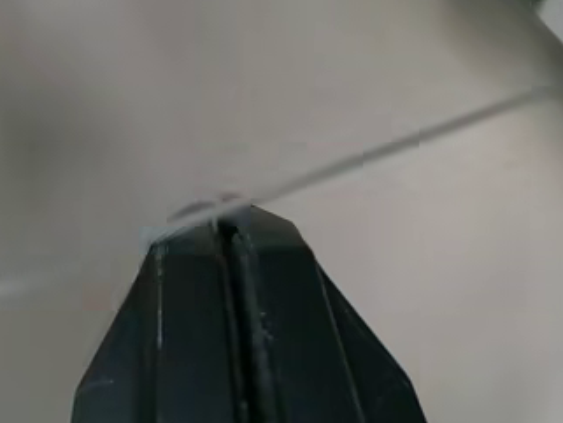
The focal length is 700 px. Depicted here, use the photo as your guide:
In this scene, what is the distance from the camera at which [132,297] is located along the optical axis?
0.07 m

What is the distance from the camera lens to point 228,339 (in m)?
0.07

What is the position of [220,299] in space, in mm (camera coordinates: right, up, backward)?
(-6, -9, -71)

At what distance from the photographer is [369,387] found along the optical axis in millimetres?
65

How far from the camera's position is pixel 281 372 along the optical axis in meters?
0.06

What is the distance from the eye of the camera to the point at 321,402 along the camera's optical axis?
0.205 ft

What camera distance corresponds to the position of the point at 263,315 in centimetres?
6.9

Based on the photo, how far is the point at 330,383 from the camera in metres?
0.06

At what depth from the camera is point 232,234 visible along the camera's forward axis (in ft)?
0.27

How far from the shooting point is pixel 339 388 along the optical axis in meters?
0.06

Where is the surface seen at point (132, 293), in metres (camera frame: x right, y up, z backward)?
(-0.016, -0.009, -0.074)

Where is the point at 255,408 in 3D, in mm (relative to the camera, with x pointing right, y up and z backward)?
(-2, -18, -63)
